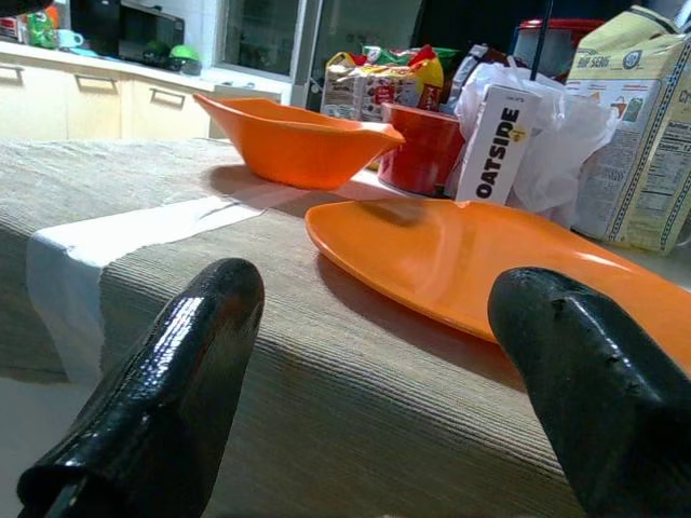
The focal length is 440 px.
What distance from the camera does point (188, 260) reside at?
198 millimetres

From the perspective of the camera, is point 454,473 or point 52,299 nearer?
point 454,473

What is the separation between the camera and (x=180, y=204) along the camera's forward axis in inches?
10.82

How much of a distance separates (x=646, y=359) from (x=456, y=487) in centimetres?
8.8

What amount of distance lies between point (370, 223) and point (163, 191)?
14.1 cm

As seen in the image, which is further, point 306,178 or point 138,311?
point 306,178

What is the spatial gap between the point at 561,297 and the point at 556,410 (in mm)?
20

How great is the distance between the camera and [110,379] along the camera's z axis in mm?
62

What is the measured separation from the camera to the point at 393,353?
0.513 ft

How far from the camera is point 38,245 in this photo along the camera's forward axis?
0.633 feet

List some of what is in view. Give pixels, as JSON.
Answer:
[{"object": "plate", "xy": [486, 259]}]

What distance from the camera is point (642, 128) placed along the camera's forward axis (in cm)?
37.6

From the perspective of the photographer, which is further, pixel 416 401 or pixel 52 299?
pixel 52 299

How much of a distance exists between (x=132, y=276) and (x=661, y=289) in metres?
0.289

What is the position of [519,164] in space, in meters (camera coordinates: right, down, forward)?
(0.156, -0.082, 0.392)

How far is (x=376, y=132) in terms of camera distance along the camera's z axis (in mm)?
336

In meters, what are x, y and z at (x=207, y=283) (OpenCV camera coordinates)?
(-0.027, 0.005, 0.083)

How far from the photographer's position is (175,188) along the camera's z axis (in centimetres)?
30.6
